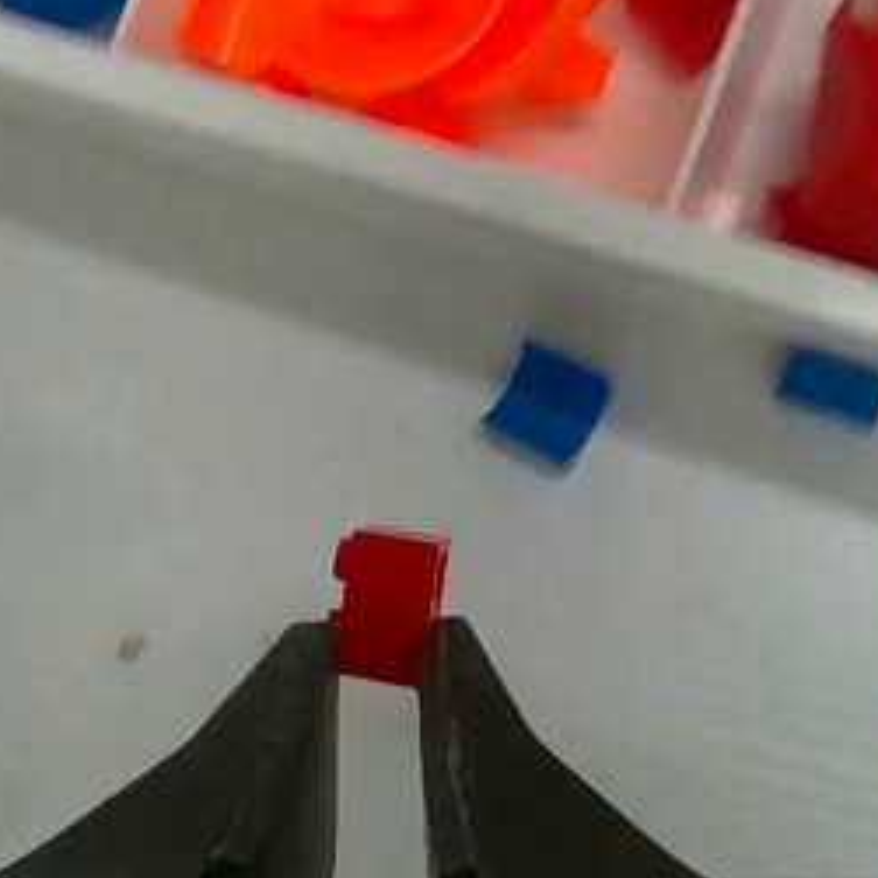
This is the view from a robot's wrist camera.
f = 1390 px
### If you swept your eyes up from the bottom edge of the picture, which of the blue lego at column 550, row 407 or the small red plastic brick at column 390, row 568 would you come to first?
the small red plastic brick

### Would the blue lego at column 550, row 407 need a longer hook than the small red plastic brick at column 390, row 568 to pull it in to the camera?
yes

### Were the wrist camera rolled upside down about its lens axis, would the blue lego at column 550, row 407 show up to the right or left of the small red plastic brick at column 390, row 568?
left

### At a constant speed, which of the blue lego at column 550, row 407 or the small red plastic brick at column 390, row 568 would the camera reach sooner if heading straight for it?
the small red plastic brick

### If a person has spotted the blue lego at column 550, row 407, is looking leftward in the picture the right advice for finding the small red plastic brick at column 390, row 568?
yes

